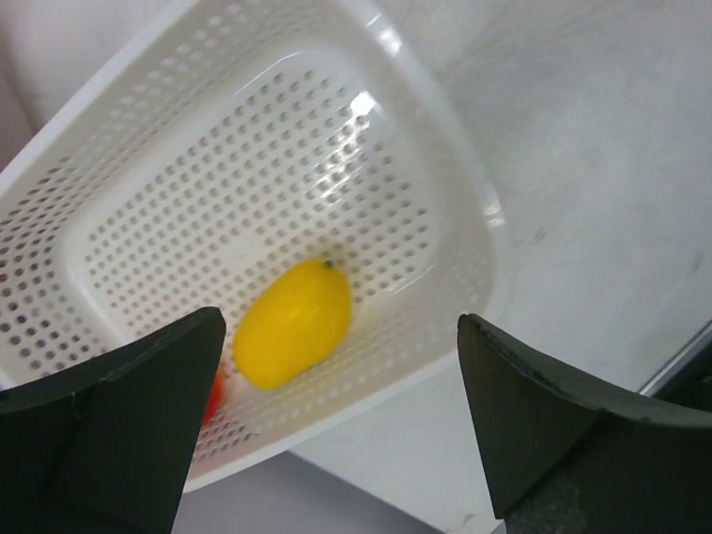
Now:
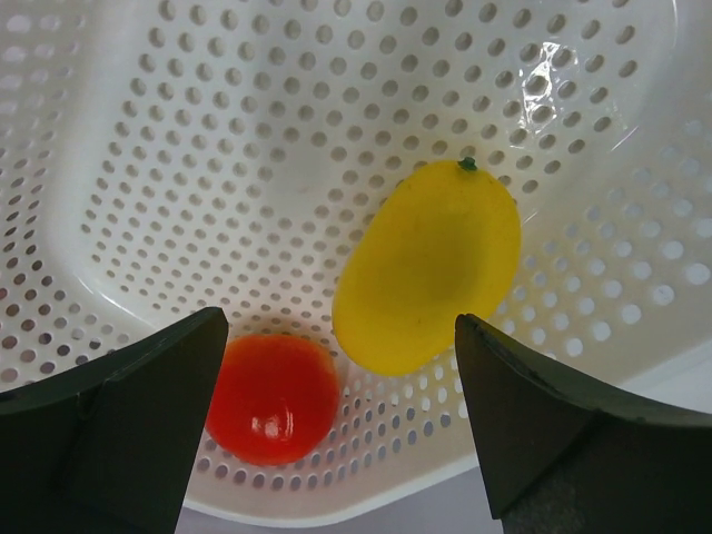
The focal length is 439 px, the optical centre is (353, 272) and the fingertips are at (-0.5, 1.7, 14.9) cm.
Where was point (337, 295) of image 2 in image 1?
[240, 330]
